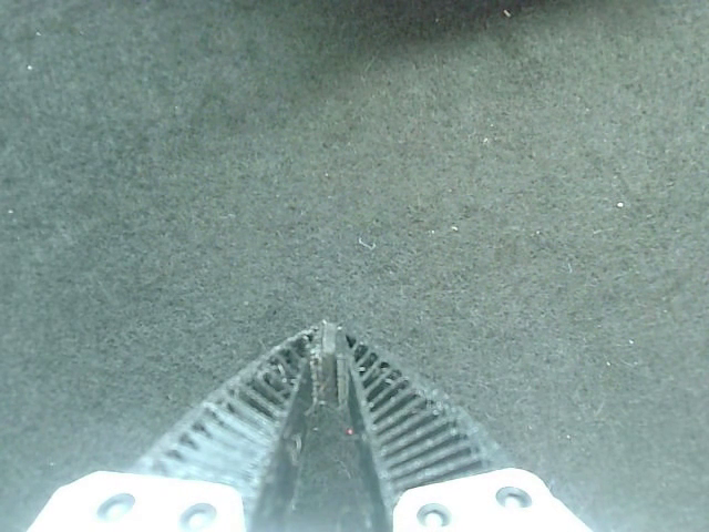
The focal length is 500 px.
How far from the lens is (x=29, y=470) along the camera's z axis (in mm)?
152

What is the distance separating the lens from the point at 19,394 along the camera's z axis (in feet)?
0.509
